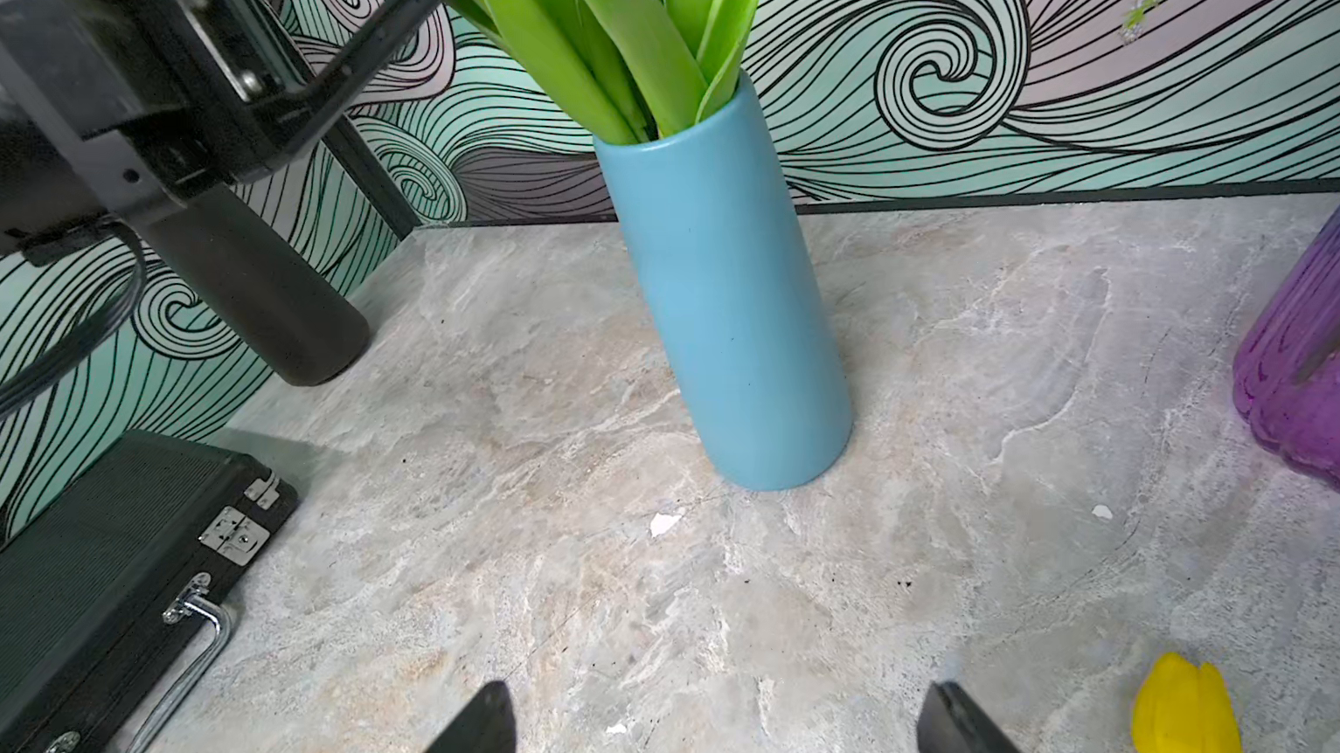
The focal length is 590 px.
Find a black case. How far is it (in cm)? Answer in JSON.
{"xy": [50, 646], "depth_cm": 38.8}
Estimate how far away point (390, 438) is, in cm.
53.5
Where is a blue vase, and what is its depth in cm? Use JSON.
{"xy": [703, 203], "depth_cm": 24.7}
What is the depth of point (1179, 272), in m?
0.393
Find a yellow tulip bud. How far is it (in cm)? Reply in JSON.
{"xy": [1186, 738], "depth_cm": 22.5}
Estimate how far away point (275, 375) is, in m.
0.676
